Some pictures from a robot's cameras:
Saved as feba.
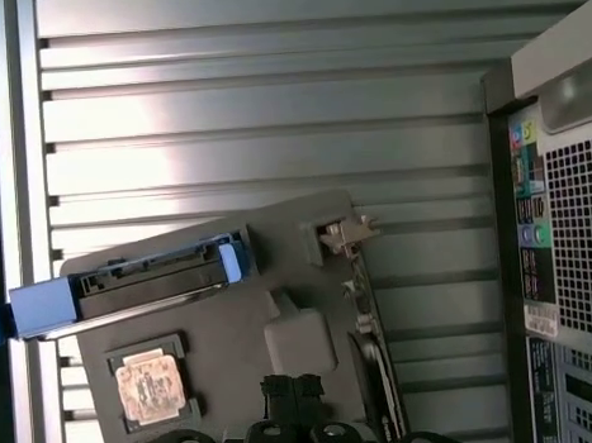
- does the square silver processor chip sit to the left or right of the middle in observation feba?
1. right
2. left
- 2
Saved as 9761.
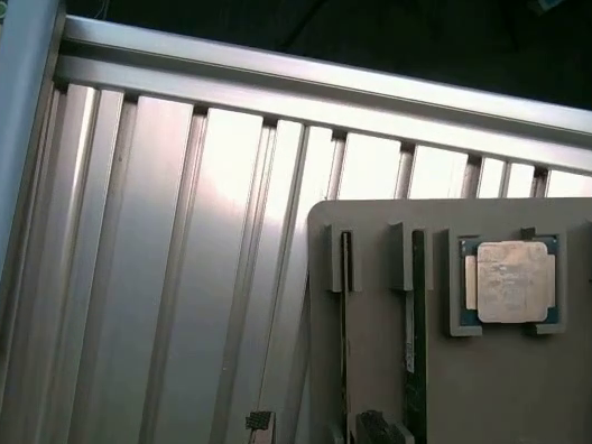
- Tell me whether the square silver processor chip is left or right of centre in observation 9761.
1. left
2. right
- 2
